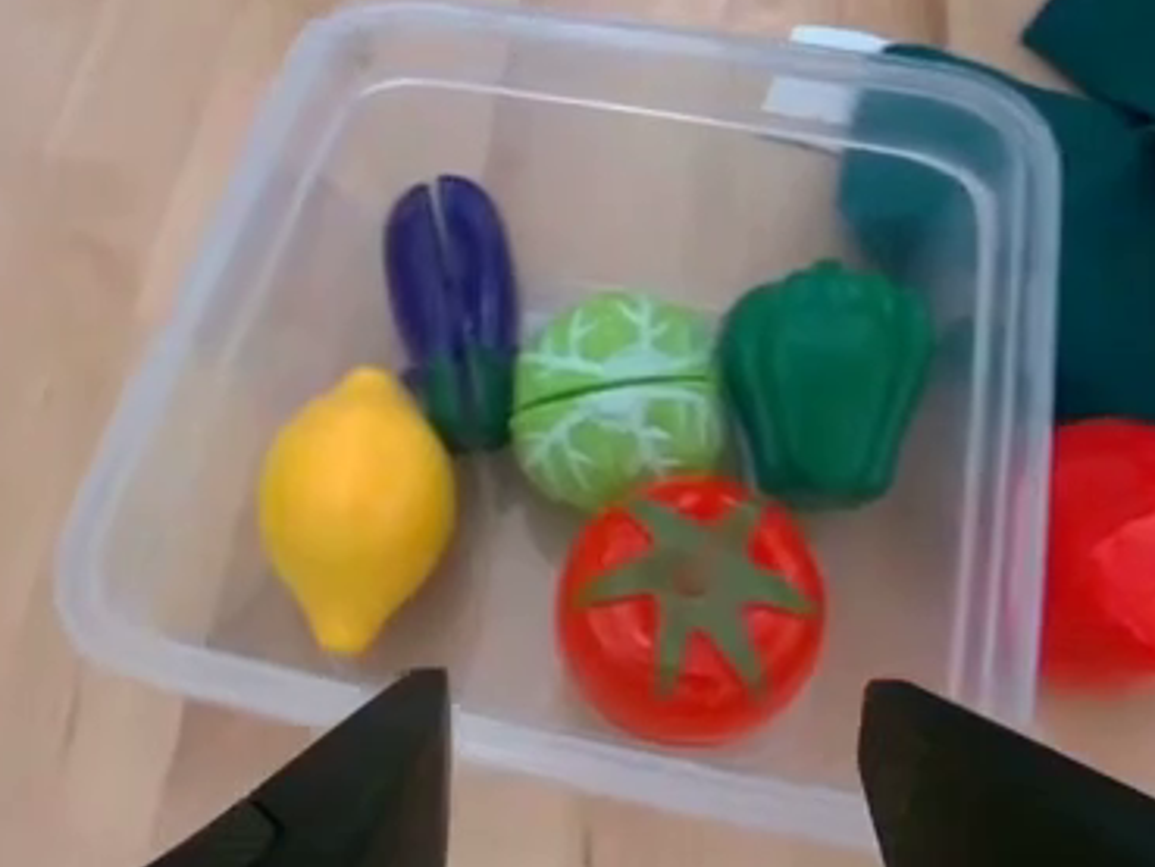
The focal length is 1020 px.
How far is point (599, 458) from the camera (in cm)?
22.0
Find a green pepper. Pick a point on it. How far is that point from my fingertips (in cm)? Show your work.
Where the fingertips would meet: at (654, 717), depth ≈ 10.9 cm
Green pepper: at (831, 374), depth ≈ 21.9 cm
Forward = object depth - fingertip depth = 21.9 - 10.9 = 11.0 cm
Right of the fingertips ≈ 4.9 cm
Down from the fingertips ≈ -5.5 cm
Total distance = √(forward² + right² + down²) = √(11.0² + 4.9² + (-5.5)²) = 13.2 cm
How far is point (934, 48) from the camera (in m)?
0.309
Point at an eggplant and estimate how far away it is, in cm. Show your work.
Position in the image: (446, 264)
Opposite edges: (395, 323), (516, 306)
Apparent size = √((516 - 395)² + (323 - 306)²) = 122 px
Actual size ≈ 2.9 cm
Distance from the camera = focal length · actual size / apparent size = 1020 · 2.9 / 122 = 24.2 cm
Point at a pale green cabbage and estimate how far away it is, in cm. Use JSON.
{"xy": [611, 395], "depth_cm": 21.9}
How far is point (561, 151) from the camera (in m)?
0.303
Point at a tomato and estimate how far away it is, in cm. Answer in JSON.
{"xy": [690, 611], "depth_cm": 19.2}
